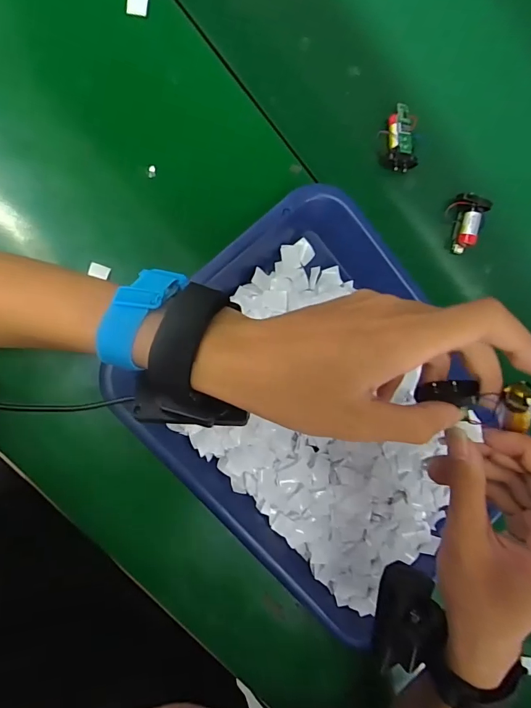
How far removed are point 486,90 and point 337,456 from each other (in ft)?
1.417

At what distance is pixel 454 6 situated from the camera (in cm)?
46.5

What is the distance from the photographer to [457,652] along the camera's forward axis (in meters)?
0.248

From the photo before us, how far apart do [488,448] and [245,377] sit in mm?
151

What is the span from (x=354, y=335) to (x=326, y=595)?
28.0 cm

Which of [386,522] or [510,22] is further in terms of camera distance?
[510,22]

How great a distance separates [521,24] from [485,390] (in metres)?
0.424

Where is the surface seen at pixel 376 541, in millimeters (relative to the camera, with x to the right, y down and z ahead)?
(99, 167, 379)

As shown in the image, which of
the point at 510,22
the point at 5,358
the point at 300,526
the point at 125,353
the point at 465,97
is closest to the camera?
the point at 125,353

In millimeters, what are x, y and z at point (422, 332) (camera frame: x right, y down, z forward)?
(67, -9, 182)

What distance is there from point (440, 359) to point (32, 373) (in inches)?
11.76

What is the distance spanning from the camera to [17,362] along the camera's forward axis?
13.14 inches

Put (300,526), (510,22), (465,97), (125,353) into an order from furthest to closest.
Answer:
(465,97) > (510,22) > (300,526) > (125,353)

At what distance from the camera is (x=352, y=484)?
0.373m

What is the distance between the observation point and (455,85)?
1.632 feet

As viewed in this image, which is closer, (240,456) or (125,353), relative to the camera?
(125,353)

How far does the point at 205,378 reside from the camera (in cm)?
20.9

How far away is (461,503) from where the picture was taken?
0.779 feet

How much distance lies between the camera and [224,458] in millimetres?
358

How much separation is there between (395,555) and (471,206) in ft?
1.080

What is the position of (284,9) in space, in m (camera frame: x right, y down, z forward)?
(0.023, -0.422, 0.525)

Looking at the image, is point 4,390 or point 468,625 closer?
point 468,625

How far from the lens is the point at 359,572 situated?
0.380 metres
